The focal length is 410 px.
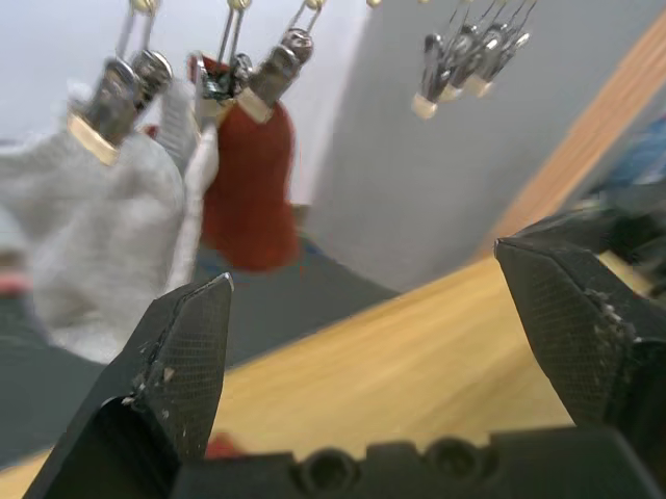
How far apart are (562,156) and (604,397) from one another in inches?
20.94

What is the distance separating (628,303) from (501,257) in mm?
41

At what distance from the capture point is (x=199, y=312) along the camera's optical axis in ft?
0.27

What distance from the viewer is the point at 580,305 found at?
7.1 cm

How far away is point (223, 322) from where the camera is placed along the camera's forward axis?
0.10 metres

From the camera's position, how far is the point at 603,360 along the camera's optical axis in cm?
6.6

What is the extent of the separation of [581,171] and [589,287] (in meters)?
0.52

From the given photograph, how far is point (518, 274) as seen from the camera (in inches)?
3.81

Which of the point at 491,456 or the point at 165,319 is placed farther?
the point at 165,319

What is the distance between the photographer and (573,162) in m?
0.50

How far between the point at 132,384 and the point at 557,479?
58mm

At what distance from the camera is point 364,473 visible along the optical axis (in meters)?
0.05

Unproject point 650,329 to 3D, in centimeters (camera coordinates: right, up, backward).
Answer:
(4.8, -1.2, -6.2)

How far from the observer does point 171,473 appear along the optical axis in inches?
2.61

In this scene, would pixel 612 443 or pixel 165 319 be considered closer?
pixel 612 443

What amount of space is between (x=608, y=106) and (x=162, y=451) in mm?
559

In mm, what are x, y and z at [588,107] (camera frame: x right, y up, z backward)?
(306, 171, -490)

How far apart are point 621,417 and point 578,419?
0.01 meters

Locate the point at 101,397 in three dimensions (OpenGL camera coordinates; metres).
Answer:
(-0.035, -0.022, -0.060)

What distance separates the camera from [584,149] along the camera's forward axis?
0.49m
